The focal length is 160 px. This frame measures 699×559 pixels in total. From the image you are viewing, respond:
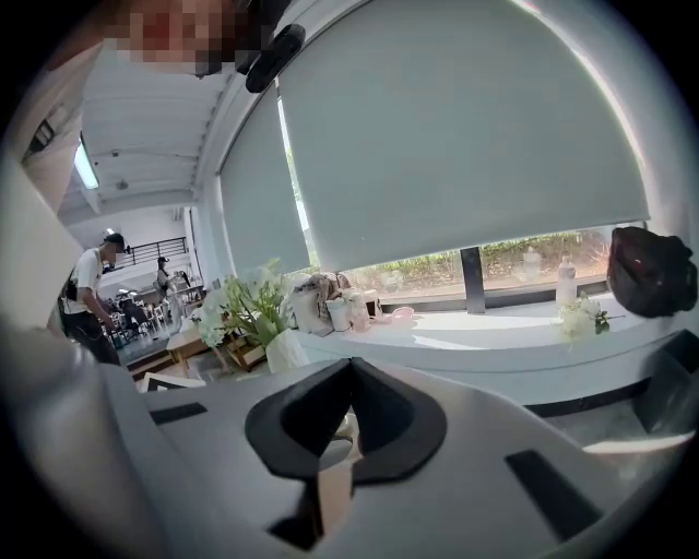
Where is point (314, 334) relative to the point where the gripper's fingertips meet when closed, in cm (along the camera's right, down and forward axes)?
(-20.1, 27.1, 78.3)

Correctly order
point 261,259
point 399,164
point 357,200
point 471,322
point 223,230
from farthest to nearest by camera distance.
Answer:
point 223,230
point 261,259
point 357,200
point 399,164
point 471,322

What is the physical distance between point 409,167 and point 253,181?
4.741ft

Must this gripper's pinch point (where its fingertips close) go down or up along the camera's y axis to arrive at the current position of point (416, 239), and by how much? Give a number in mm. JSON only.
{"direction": "up", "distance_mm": 214}

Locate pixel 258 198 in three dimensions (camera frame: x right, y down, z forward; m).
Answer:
(-0.850, -0.726, 1.315)

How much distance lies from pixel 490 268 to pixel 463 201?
0.372 metres

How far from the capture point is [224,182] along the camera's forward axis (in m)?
1.839

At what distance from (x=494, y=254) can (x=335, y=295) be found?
0.805 meters

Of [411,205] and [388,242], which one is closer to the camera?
[411,205]

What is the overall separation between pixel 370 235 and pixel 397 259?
0.579ft

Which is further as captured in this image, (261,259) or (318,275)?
(261,259)

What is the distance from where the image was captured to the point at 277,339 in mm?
235

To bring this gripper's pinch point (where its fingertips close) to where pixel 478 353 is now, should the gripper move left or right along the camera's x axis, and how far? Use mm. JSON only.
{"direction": "right", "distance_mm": 407}

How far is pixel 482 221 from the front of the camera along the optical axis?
0.502 metres

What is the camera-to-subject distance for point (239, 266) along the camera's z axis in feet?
6.405

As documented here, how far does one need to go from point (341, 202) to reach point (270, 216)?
0.753 meters

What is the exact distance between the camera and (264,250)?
142.6cm

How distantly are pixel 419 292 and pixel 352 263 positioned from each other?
1.393 feet

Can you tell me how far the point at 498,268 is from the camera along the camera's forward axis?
2.082 ft

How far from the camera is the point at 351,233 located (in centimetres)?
85.4

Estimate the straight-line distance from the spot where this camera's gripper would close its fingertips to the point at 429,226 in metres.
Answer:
0.668

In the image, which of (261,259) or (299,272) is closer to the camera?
(299,272)

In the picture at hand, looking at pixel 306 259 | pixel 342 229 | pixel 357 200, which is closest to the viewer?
pixel 357 200

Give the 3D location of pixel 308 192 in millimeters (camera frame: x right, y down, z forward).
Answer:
(-267, -534, 958)

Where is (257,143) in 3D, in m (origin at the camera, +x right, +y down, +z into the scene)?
(-0.888, -1.267, 1.183)

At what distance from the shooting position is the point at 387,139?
0.616m

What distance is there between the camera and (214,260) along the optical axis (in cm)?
207.3
